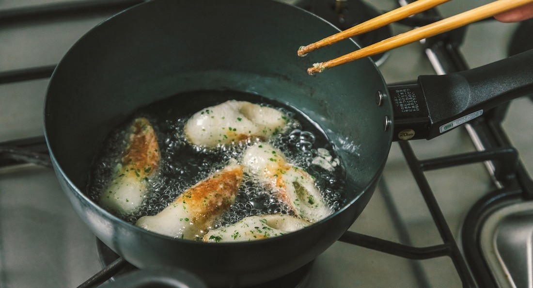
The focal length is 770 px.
Question: the depth at the fried dumpling at column 197, row 206?
A: 452 millimetres B: 761 millimetres C: 1283 millimetres
Answer: A

Question: If you measured straight from the surface at column 378, row 216 to the fried dumpling at column 197, row 206 with a ruler, what would you get?
A: 118 millimetres B: 204 millimetres C: 352 millimetres D: 608 millimetres
Answer: A

Question: Say the depth of the surface at column 397, row 66.
A: 999 millimetres B: 187 millimetres C: 572 millimetres D: 327 millimetres
Answer: C

